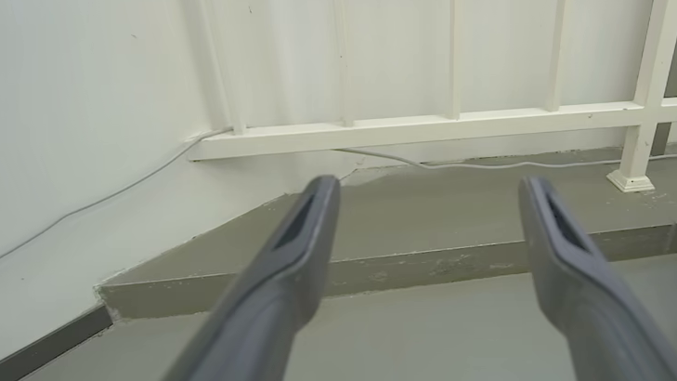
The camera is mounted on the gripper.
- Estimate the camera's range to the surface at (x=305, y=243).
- 3.6 inches
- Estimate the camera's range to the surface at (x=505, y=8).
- 35.5 inches
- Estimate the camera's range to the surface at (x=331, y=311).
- 30.4 inches
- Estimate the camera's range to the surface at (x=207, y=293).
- 31.2 inches
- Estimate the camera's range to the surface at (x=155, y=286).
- 31.1 inches
